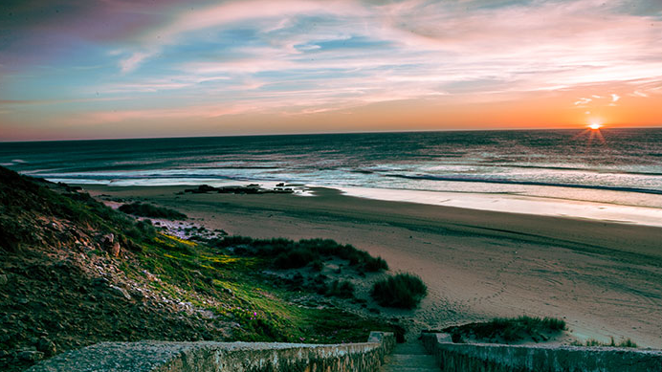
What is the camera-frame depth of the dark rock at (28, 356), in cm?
248.8
